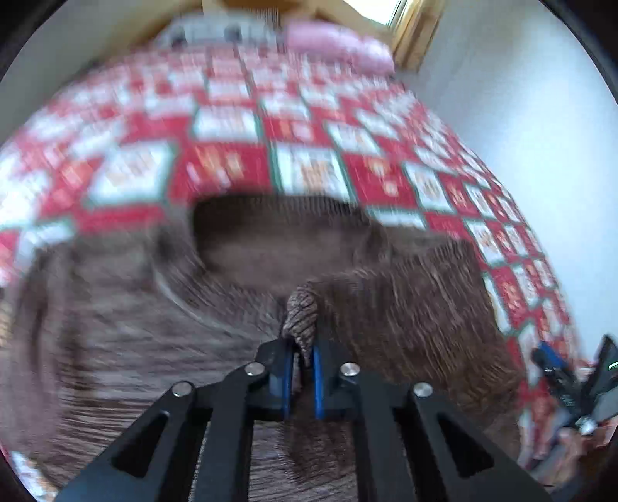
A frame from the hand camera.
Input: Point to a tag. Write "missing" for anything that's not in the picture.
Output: missing
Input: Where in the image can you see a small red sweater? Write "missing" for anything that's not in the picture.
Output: missing
